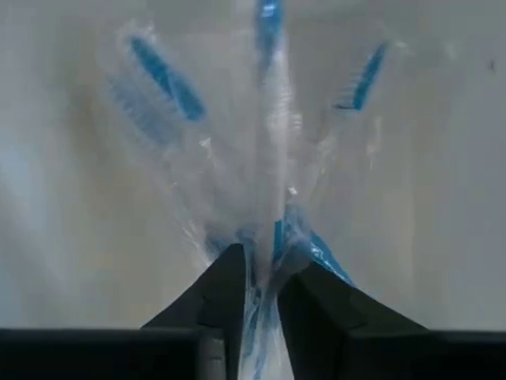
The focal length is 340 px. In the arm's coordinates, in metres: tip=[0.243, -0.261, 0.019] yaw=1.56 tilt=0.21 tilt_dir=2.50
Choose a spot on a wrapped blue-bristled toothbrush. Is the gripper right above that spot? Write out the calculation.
Wrapped blue-bristled toothbrush: at (265, 228)
Where the gripper would land: (264, 252)
Gap right in the picture ≈ 0.002 m
Gap up in the picture ≈ 0.006 m
Picture right, in the arm's axes = (cos(yaw), sin(yaw)) = (cos(1.56), sin(1.56)) = (0.011, 1.000)
Picture up, in the arm's axes = (-sin(yaw), cos(yaw)) = (-1.000, 0.011)
Move = gap right * picture right + gap up * picture up = 0.002 * (0.011, 1.000) + 0.006 * (-1.000, 0.011) = (-0.006, 0.002) m
Goal = tip + move = (0.243, -0.261) + (-0.006, 0.002) = (0.237, -0.259) m
Length of the move = sqrt((-0.006)^2 + 0.002^2) = 0.006 m
Lined up (within 0.02 m)? 0.006 < 0.02, so yes
